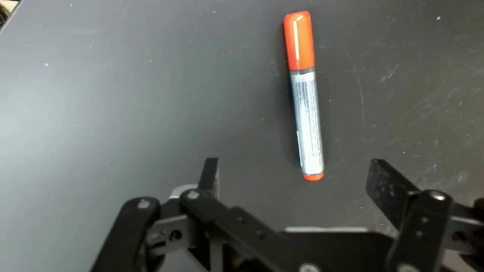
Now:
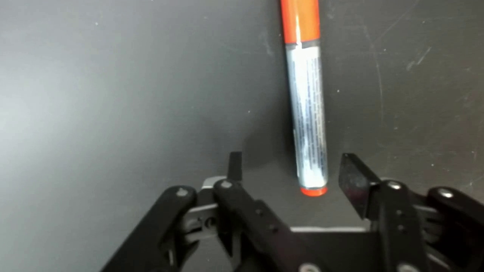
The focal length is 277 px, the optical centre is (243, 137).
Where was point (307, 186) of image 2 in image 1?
[308, 173]
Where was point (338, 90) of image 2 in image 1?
[329, 100]
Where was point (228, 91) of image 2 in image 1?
[246, 104]
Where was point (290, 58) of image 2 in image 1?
[294, 80]
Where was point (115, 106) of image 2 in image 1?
[163, 120]
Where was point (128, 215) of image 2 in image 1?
hidden
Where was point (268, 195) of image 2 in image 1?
[278, 181]
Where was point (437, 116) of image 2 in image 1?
[405, 115]
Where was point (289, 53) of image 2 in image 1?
[292, 76]
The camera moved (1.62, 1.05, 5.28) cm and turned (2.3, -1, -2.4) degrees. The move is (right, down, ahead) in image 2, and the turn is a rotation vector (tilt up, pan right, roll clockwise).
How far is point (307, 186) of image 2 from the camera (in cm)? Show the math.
In image 1: (308, 173)
Lens distortion: small
Without the rotation = (308, 173) rotated by (-2.3, 1, 2.4) degrees = (312, 187)
Shift in x = 312 − 307 = 5 px, too small to triangulate
Estimated depth ≈ 17.1 cm
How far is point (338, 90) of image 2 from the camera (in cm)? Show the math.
In image 1: (329, 100)
Lens distortion: small
Without the rotation = (329, 100) rotated by (-2.3, 1, 2.4) degrees = (335, 115)
Shift in y = 115 − 90 = 25 px
Pixels from centre = 115 − 137 = -22 px
Depth = (focal length × move down − pixels from centre × move ahead) ÷ shift = (277 × 1.05 − (-22) × 5.28) ÷ 25 = (290.85 − (-116.16)) ÷ 25 = 407.01 ÷ 25 = 16.3 cm
